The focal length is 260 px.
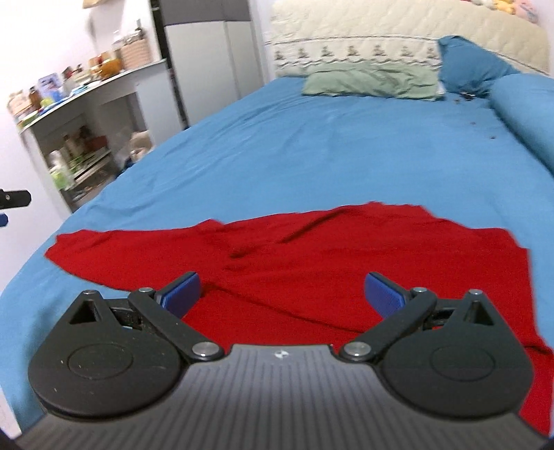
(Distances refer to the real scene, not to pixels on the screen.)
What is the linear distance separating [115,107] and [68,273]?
1090 mm

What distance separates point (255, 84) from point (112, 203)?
1.450 metres

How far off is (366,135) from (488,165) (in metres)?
0.327

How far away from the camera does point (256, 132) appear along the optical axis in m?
0.749

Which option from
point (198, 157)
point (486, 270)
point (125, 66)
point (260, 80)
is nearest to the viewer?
point (486, 270)

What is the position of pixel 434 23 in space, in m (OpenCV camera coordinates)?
(0.845, -1.075, 0.925)

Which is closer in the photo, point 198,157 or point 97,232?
point 97,232

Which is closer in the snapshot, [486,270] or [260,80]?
[486,270]

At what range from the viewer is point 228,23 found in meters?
1.232

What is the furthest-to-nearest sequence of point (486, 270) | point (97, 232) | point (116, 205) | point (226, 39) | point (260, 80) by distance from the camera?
point (260, 80) > point (226, 39) > point (116, 205) > point (97, 232) > point (486, 270)

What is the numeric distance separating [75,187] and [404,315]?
1.427 m

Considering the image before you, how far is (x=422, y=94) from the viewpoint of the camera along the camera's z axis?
88.5 cm

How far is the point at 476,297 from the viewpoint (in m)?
0.072

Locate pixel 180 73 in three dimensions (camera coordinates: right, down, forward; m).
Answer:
(-0.478, -0.689, 1.032)

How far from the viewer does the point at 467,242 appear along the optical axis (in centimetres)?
28.6

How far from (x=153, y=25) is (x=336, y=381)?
128.9cm

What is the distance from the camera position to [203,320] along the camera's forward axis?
271 mm

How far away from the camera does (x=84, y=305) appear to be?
70 mm

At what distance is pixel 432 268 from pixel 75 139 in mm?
1515

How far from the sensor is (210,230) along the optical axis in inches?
15.75

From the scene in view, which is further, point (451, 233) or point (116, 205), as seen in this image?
point (116, 205)

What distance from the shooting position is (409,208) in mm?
366

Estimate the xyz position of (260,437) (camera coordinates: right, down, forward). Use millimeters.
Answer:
(-4, 40, 34)
